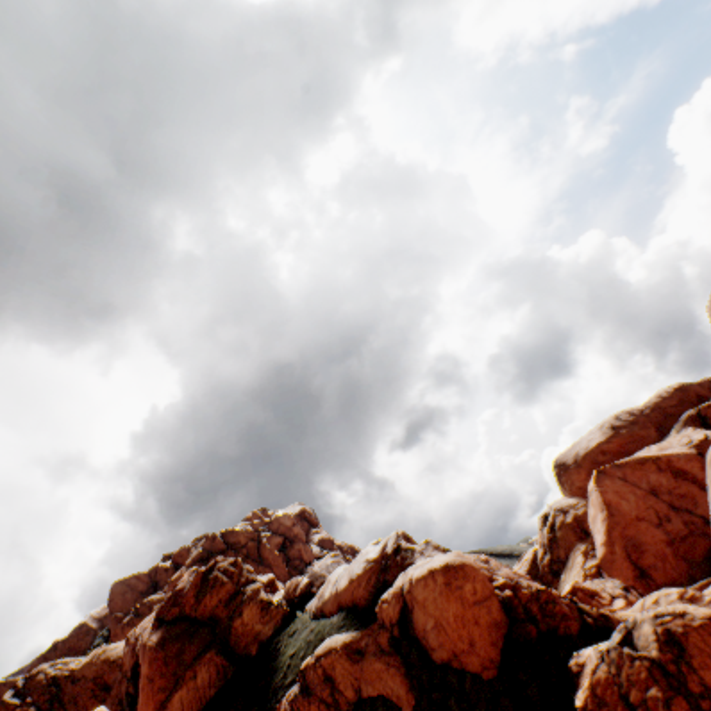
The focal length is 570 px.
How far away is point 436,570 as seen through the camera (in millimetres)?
31194

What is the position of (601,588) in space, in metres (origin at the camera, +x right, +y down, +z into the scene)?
(17.29, 16.19, 46.18)

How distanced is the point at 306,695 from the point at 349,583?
6.25 meters

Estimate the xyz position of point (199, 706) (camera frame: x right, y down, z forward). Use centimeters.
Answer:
(-1123, 2379, 4250)

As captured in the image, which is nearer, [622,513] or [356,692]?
[356,692]

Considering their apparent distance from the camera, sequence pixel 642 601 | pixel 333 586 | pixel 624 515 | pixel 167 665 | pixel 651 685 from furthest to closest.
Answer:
pixel 624 515
pixel 167 665
pixel 333 586
pixel 642 601
pixel 651 685

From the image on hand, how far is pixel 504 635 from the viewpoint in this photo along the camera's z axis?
30.0 meters

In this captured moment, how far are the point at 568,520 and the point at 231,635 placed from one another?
41.4 metres

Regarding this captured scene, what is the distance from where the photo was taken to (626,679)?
23830 millimetres

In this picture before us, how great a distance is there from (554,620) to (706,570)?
103 ft

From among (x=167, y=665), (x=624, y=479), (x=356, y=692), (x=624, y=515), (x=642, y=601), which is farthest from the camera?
(x=624, y=479)

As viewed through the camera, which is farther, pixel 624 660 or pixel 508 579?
pixel 508 579

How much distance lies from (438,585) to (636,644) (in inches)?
356

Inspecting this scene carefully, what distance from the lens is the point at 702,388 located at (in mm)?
74521

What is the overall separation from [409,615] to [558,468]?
4878 centimetres

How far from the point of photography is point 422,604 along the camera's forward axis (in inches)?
1236

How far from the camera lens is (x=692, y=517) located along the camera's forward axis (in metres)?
57.6

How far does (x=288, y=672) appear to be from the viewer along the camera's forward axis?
3757cm

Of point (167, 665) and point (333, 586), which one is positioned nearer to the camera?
point (333, 586)

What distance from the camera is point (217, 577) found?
155ft

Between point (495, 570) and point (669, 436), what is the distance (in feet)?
137

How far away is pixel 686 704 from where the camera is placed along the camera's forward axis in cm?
2207

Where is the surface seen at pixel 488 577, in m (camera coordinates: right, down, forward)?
(7.06, 11.90, 34.76)
